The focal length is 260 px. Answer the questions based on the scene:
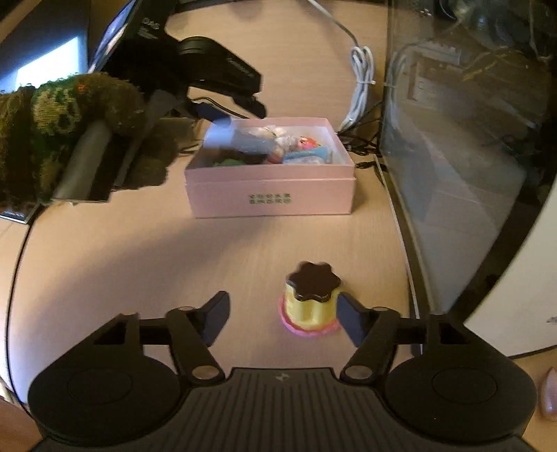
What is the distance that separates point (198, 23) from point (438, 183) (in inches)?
19.39

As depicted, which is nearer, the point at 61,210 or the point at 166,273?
the point at 166,273

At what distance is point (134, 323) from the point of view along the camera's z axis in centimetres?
7.5

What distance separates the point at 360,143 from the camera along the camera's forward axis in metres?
0.457

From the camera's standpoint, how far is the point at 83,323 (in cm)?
19.7

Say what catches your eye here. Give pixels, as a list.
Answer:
- pale pack [223,134]
- yellow pudding toy [312,296]

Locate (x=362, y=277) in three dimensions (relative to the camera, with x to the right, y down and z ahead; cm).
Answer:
(7.8, 4.0, 24.8)

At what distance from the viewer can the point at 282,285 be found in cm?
24.3

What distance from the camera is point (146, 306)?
22.1 centimetres

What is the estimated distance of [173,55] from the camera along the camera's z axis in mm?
144

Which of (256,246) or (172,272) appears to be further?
(256,246)

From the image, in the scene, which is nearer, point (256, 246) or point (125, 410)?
point (125, 410)

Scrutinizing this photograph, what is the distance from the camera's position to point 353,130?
44.2cm

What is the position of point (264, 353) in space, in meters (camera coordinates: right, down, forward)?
(-0.015, 0.092, 0.192)

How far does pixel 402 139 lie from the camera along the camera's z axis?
0.926 feet

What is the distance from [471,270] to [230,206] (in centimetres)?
25.9

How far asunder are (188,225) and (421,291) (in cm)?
26.7

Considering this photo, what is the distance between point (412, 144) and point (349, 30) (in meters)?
0.272
